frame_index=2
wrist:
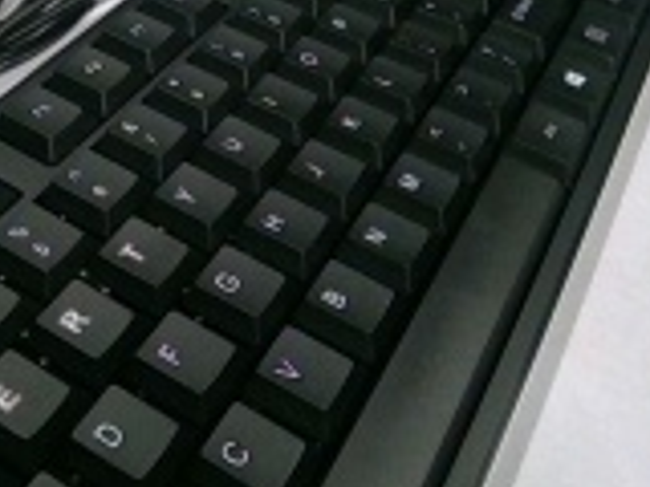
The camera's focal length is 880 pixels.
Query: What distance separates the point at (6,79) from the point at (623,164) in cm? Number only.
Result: 16.7
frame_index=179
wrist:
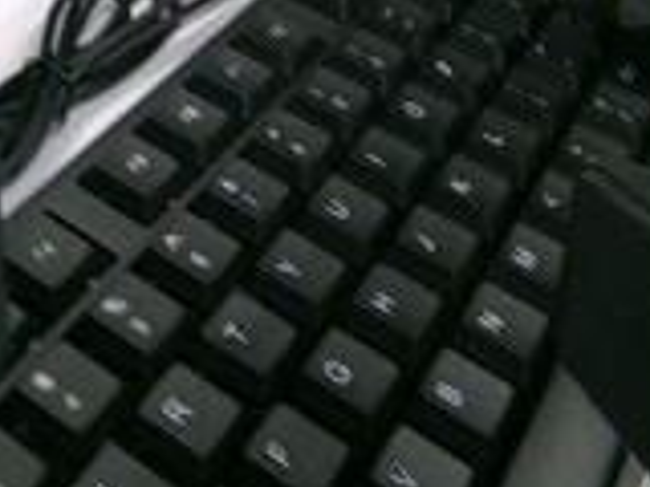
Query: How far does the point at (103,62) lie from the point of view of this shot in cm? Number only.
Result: 22.3
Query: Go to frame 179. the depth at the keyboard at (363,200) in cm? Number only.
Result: 19.2
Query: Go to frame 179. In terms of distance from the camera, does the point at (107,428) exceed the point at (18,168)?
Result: no
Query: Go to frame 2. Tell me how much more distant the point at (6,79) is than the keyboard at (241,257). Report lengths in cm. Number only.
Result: 5.2
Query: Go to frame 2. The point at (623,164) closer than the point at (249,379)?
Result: no
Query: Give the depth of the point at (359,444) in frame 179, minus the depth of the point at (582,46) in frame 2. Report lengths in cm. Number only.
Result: -8.4
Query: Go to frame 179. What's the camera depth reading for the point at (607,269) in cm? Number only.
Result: 9.9
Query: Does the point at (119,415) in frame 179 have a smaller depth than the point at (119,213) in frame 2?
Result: yes
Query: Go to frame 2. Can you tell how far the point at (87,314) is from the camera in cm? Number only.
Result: 16.1
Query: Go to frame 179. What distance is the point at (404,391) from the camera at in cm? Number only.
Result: 17.1
